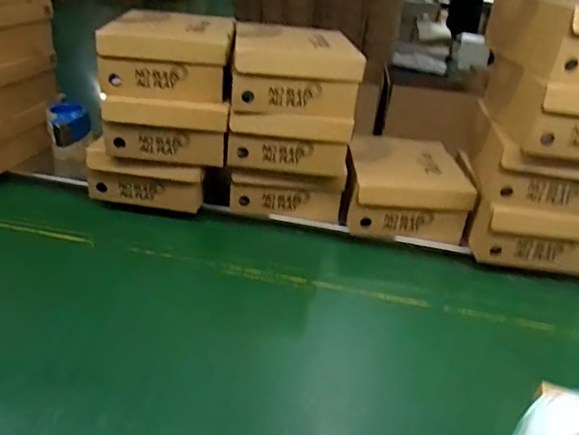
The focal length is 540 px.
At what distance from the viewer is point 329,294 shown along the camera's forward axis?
0.974 m

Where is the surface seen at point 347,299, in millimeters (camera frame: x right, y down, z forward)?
(104, 148, 970)

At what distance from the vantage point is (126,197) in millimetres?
1127

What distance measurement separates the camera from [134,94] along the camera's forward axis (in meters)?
1.013

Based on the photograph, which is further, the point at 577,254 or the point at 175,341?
the point at 577,254

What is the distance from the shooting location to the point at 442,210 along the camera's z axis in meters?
1.097

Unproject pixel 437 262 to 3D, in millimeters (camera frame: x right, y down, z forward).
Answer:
(307, 94, 1112)

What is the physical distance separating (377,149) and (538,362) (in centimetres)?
61.3

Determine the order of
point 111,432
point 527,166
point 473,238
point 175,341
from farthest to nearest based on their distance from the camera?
point 473,238
point 527,166
point 175,341
point 111,432

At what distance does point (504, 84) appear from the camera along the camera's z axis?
3.585 feet

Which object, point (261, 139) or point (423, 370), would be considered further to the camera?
point (261, 139)

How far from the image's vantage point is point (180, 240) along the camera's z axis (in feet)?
3.761

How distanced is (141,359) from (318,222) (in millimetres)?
520

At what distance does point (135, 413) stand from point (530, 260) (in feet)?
2.614

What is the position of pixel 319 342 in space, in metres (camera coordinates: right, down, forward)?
(0.049, 0.203, 0.873)

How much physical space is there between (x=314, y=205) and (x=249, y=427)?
1.765ft

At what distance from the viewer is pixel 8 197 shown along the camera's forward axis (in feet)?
3.964

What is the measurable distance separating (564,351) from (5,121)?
1169 millimetres

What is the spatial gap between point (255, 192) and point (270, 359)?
403 millimetres

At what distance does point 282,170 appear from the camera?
3.562ft

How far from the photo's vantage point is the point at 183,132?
102.7cm

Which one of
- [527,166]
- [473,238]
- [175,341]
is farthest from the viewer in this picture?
[473,238]
